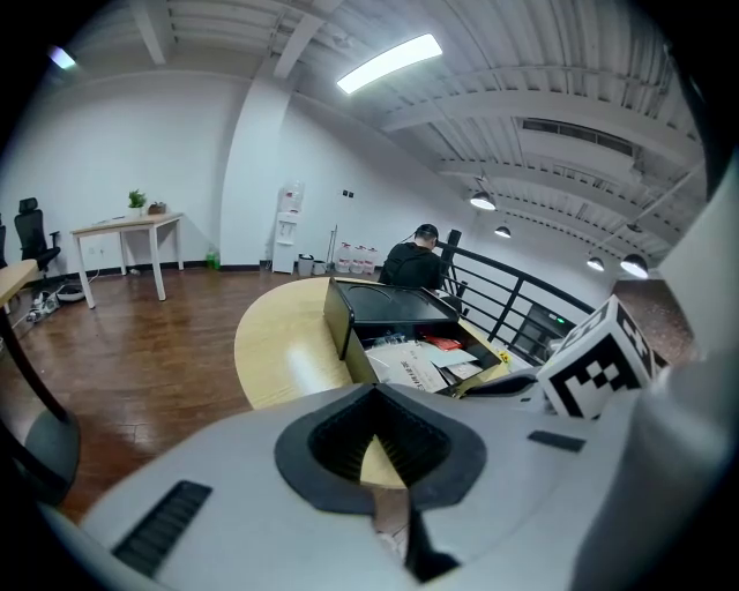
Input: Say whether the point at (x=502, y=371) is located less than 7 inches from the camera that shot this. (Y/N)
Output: N
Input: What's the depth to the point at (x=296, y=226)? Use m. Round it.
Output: 2.13 meters
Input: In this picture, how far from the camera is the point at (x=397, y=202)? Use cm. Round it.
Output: 321 centimeters
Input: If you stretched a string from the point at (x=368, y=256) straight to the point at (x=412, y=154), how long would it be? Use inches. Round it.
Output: 89 inches
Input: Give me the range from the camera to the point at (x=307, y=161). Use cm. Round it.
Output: 200 centimeters
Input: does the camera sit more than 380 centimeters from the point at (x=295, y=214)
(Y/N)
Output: N
